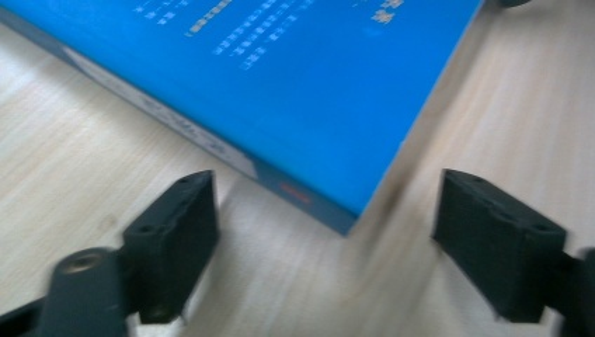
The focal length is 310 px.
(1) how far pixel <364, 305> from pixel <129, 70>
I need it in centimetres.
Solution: Estimated: 10.4 cm.
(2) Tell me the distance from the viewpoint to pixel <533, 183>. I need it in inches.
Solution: About 4.6 in.
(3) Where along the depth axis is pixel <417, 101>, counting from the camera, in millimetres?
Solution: 91 mm, roughly.
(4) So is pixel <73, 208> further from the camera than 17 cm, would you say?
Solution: No
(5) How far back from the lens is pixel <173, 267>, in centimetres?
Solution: It's about 6.4 cm away.
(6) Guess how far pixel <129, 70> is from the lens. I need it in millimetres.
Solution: About 94 mm from the camera.
